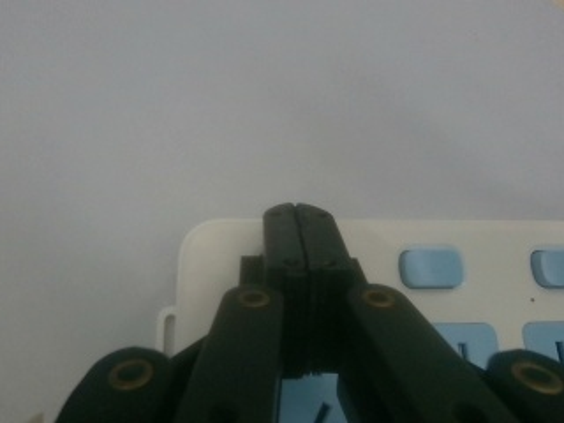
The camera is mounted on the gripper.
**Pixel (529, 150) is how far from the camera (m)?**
Pixel (529, 150) sits about 0.172 m away.

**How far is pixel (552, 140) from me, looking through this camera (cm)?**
Maybe 17.5 cm.

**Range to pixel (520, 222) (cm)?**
Estimated at 12.7 cm.

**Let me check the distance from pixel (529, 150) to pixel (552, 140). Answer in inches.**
It comes to 0.5 in.

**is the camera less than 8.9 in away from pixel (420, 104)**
Yes

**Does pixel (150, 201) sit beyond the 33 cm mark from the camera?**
No

